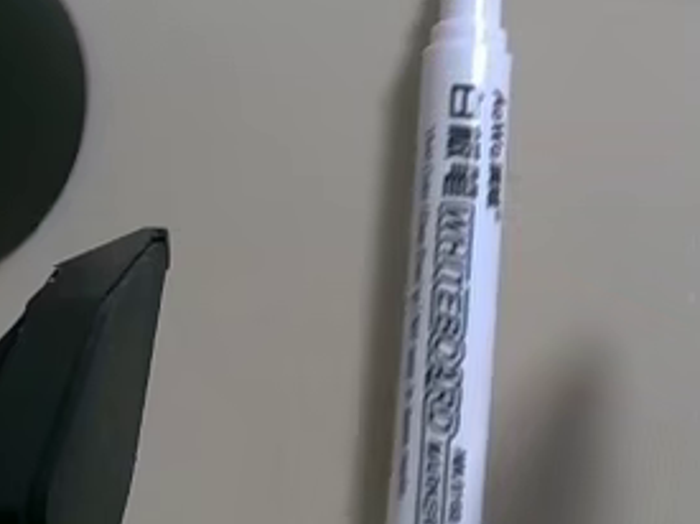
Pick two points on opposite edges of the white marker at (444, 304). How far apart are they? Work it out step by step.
True span ≈ 1.4 cm
Opposite edges: (406, 302), (497, 309)
Span in pixels = sqrt((497 - 406)^2 + (309 - 302)^2) = 91 px
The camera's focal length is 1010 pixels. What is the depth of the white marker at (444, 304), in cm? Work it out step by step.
Distance from the camera = focal length * true span / span in pixels = 1010 * 1.4 / 91 = 15.5 cm
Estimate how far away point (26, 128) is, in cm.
15.2
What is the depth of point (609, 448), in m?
0.15
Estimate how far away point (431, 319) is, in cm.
14.9
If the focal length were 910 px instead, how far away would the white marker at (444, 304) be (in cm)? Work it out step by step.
Distance from the camera = focal length * true span / span in pixels = 910 * 1.4 / 91 = 14.0 cm
